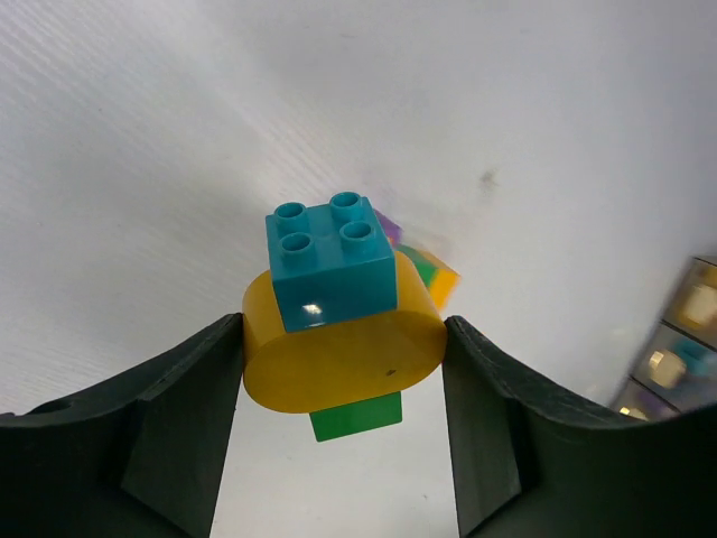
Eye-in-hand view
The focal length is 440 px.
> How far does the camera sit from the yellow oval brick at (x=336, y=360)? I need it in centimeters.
around 12.7 centimeters
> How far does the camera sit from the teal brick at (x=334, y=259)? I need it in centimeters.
around 10.7 centimeters
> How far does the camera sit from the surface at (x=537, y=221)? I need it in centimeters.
around 33.9 centimeters
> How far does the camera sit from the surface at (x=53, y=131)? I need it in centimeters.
around 18.1 centimeters
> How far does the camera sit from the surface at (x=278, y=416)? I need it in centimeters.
around 30.9 centimeters
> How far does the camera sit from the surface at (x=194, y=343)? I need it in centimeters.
around 11.5 centimeters
